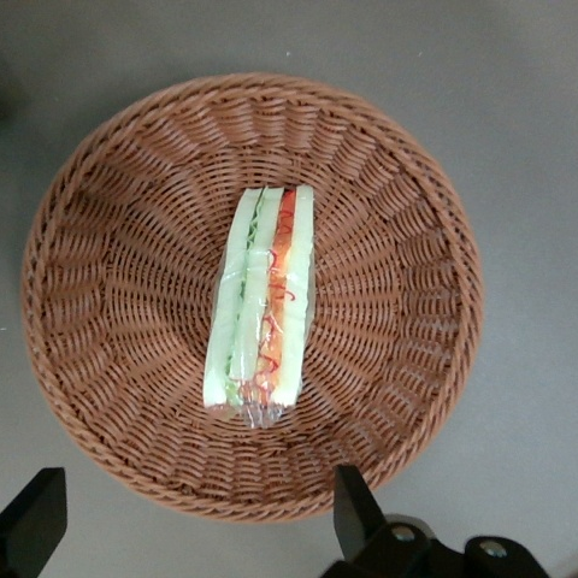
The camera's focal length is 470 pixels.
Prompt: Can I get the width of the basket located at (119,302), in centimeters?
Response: I'd put it at 29.3 cm.

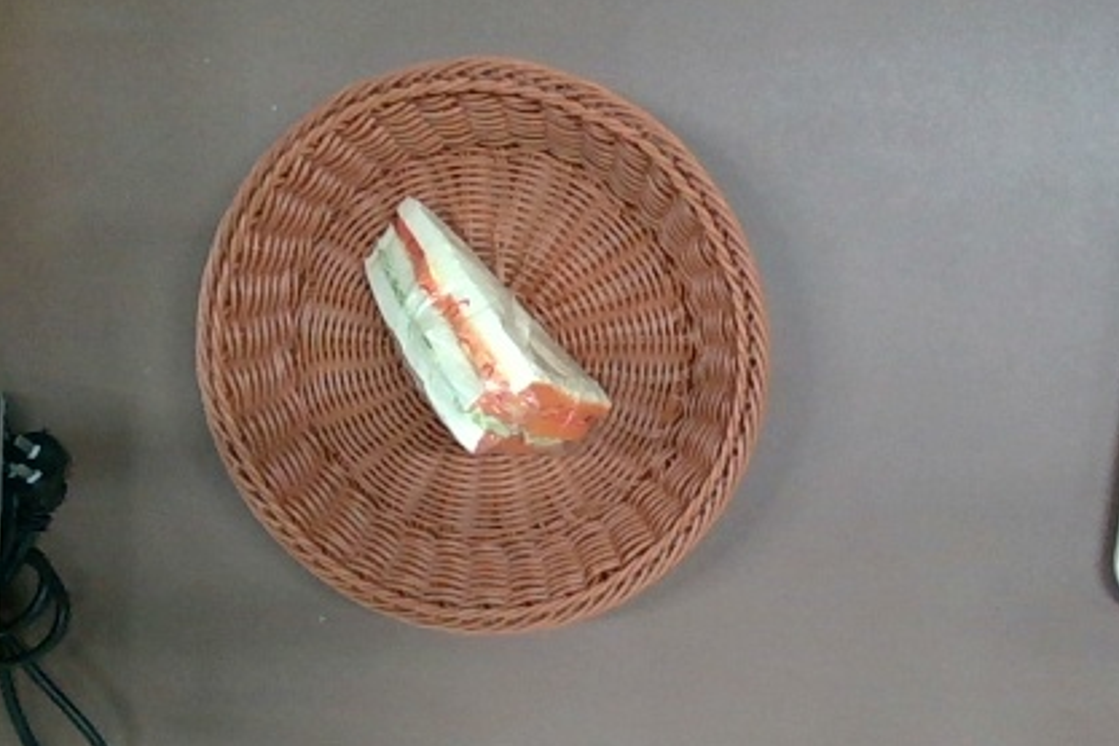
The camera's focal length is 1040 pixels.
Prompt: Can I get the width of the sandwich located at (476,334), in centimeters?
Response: I'd put it at 6.5 cm.

